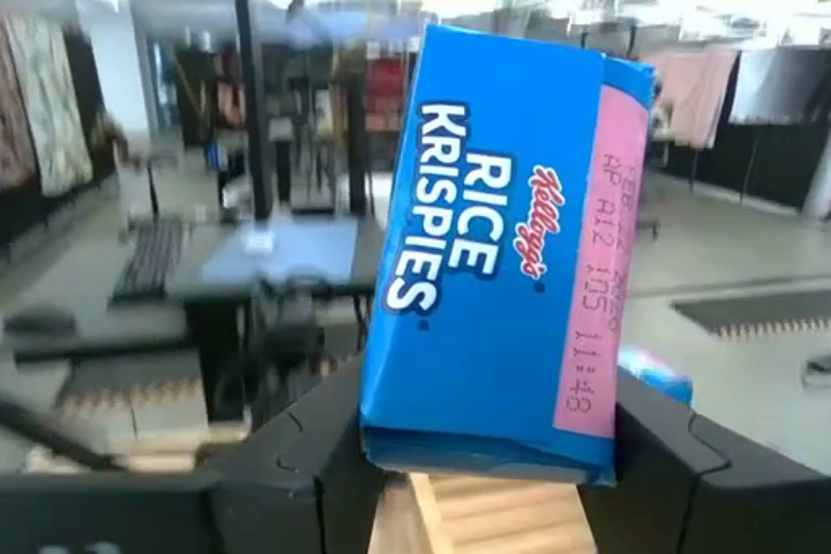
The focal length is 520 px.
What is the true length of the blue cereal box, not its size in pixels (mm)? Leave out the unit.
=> 70
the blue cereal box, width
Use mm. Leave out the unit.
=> 37
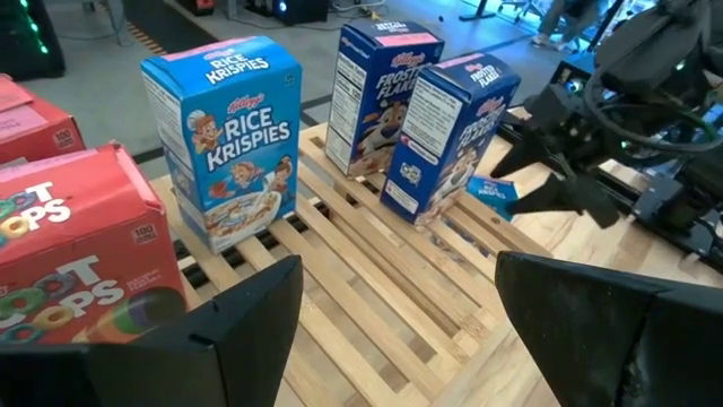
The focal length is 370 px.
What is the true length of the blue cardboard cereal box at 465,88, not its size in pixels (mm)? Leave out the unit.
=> 134
